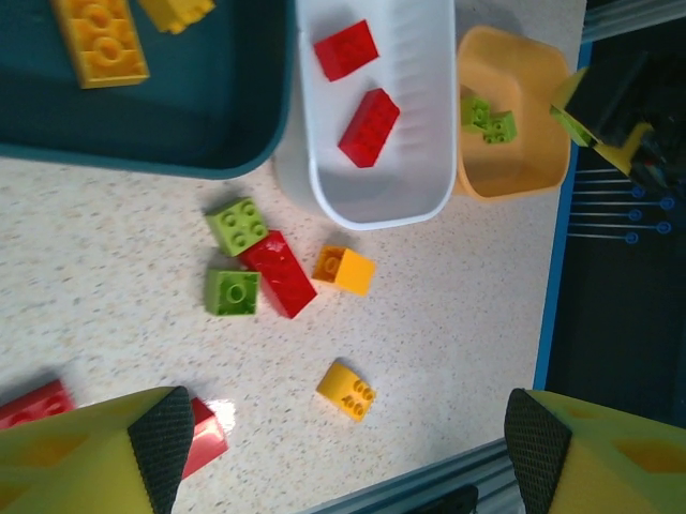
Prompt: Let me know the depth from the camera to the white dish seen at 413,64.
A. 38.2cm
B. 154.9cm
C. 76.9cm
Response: A. 38.2cm

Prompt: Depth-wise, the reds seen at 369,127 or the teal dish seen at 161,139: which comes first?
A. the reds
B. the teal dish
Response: B. the teal dish

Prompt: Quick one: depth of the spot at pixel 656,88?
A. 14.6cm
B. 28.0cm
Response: B. 28.0cm

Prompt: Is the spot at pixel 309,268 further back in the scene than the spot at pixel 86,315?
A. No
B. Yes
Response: B. Yes

